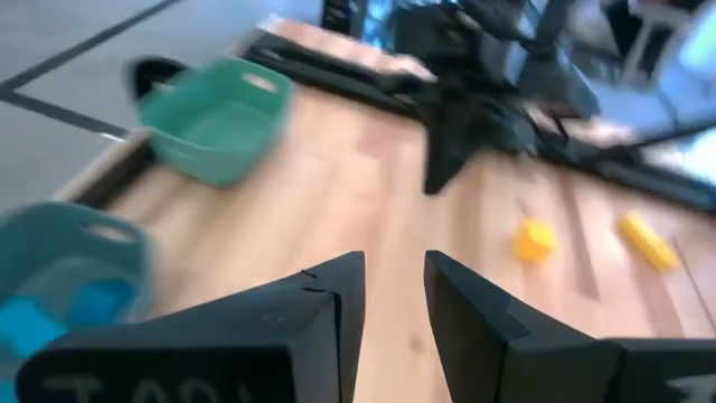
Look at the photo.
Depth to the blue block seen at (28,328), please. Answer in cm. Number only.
23.9
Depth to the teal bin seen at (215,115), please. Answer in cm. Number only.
43.2
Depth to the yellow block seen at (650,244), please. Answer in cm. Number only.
43.2
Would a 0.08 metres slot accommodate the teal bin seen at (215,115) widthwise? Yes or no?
No.
